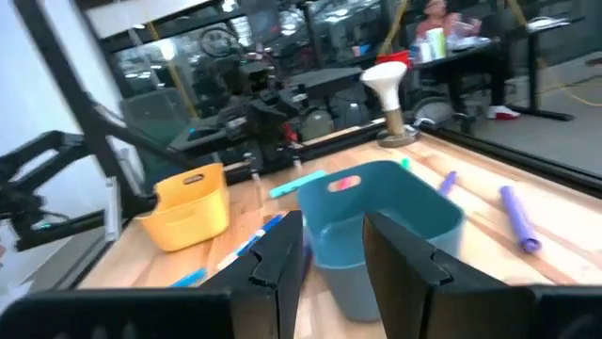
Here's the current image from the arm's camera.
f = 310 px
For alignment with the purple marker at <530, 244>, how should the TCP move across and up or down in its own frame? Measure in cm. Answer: right by 21.4 centimetres, down by 12.2 centimetres
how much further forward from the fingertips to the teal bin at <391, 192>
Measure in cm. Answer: 28.7 centimetres
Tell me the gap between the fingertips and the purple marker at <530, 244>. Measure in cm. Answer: 29.6 centimetres
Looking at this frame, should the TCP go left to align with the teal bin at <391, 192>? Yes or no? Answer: no
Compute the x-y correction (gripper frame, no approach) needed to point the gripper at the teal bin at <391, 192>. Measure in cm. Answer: right by 10.5 centimetres, down by 12.1 centimetres
